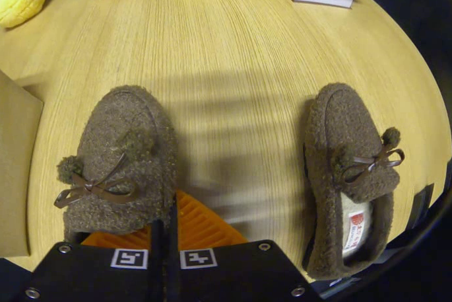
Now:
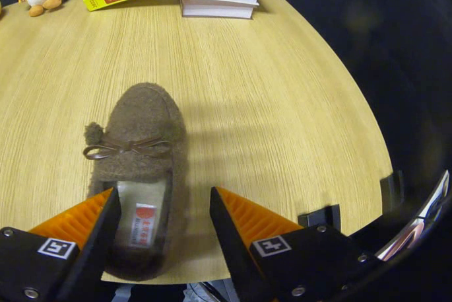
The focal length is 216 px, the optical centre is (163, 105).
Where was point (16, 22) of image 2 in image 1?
[73, 5]
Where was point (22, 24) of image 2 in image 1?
[84, 7]
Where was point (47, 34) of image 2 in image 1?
[132, 15]
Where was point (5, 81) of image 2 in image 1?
[93, 78]
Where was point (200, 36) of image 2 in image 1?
[323, 25]
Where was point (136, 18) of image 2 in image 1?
out of view
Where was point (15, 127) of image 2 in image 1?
hidden
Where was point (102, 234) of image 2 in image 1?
on the gripper
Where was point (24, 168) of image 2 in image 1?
hidden
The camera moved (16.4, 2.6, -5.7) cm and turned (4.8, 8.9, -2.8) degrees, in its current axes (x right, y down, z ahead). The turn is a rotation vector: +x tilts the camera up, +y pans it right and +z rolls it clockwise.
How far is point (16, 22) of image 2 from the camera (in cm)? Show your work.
In image 1: (73, 5)
Lens distortion: too large to triangulate
Estimated depth ≈ 48.8 cm
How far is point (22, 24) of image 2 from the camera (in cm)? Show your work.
In image 1: (84, 7)
Lens distortion: too large to triangulate
Estimated depth ≈ 47.2 cm
